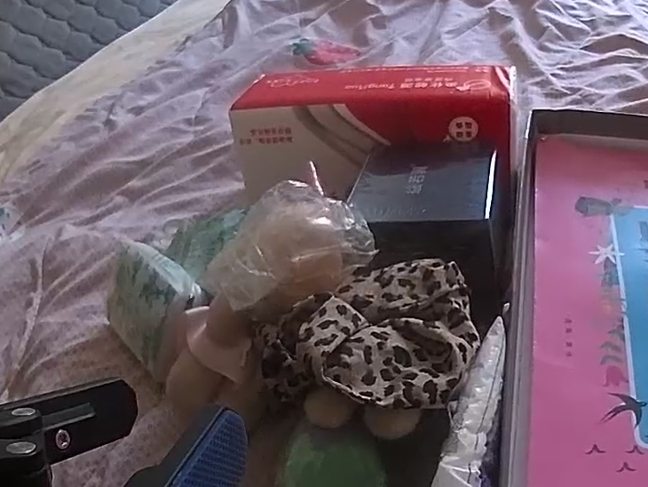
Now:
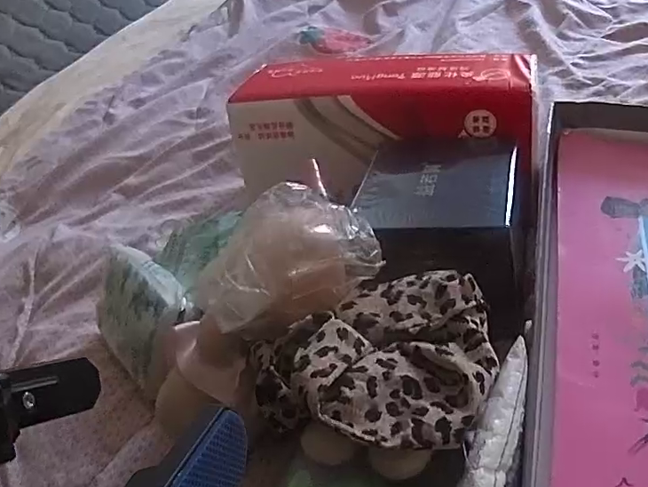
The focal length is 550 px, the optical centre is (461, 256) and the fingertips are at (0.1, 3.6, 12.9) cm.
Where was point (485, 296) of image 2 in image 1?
[467, 281]
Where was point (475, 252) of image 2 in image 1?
[459, 242]
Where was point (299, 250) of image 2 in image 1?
[302, 239]
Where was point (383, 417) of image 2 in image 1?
[378, 381]
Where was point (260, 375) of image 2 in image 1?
[266, 350]
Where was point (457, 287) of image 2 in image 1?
[442, 272]
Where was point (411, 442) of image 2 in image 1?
[402, 401]
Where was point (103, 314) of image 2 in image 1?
[112, 305]
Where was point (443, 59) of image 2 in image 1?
[429, 71]
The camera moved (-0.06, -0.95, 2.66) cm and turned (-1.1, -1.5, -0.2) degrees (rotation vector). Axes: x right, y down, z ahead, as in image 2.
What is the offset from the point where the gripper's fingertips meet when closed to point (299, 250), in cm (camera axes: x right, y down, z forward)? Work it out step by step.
In image 1: (302, 239)
Lens distortion: small
Corrected for the turn = (302, 239) rotated by (1.1, 1.5, 0.2) degrees = (317, 228)
Parallax in y = 228 − 250 = -22 px
Pixels from centre = 228 − 256 = -28 px
Depth = (focal length × move down − pixels from centre × move ahead) / parallax = (550 × (-0.95) − (-28) × 2.66) / (-22) = (-522.5 − (-74.48)) / (-22) = -448.02 / (-22) = 20.4 cm
Right of the camera ≈ -6.2 cm
Down from the camera ≈ -0.2 cm
From the fingertips = (right, down, depth) − fingertips = (-6.2, -0.2, 20.4) − (0.1, 3.6, 12.9) = (-6.3, -3.8, 7.5) cm
Would the fingertips close on that exact spot? no
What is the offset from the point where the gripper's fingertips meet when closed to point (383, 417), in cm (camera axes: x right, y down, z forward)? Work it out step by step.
In image 1: (378, 381)
Lens distortion: small
Corrected for the turn = (378, 381) rotated by (1.1, 1.5, 0.2) degrees = (393, 369)
Parallax in y = 369 − 417 = -48 px
Pixels from centre = 369 − 256 = 113 px
Depth = (focal length × move down − pixels from centre × move ahead) / parallax = (550 × (-0.95) − 113 × 2.66) / (-48) = (-522.5 − 300.58) / (-48) = -823.08 / (-48) = 17.1 cm
Right of the camera ≈ -2.5 cm
Down from the camera ≈ 5.2 cm
From the fingertips = (right, down, depth) − fingertips = (-2.5, 5.2, 17.1) − (0.1, 3.6, 12.9) = (-2.6, 1.6, 4.2) cm
Would the fingertips close on that exact spot? no
